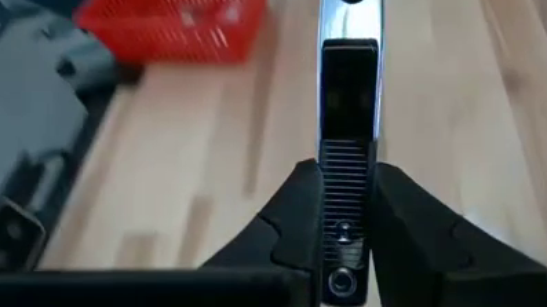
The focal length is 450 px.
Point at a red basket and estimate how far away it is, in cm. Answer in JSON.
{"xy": [172, 8], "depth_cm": 46.8}
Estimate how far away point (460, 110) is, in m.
0.322
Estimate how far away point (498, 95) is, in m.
0.324
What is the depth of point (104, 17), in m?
0.405
